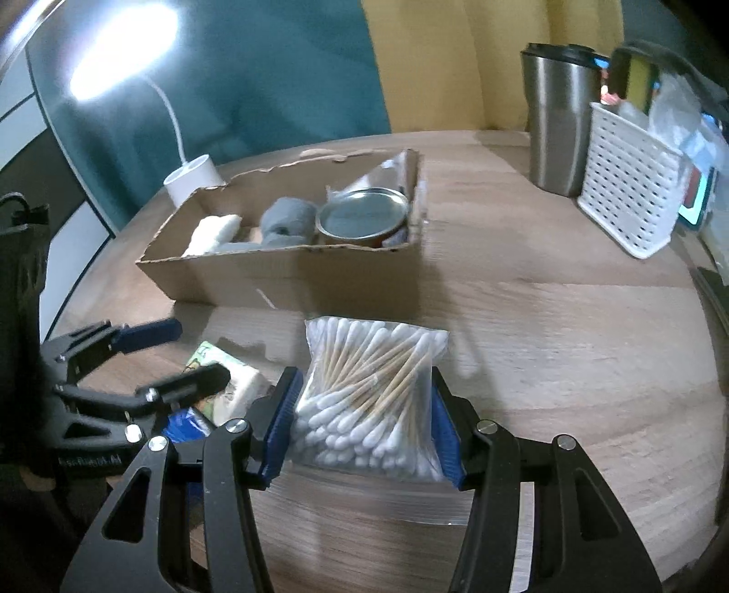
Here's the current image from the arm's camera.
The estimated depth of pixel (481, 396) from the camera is 5.6in.
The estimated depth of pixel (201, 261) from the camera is 6.8in.
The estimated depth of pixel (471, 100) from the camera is 13.2in.
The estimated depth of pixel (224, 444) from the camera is 2.5in.
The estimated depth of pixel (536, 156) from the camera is 9.1in.
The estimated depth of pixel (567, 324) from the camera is 6.0in.
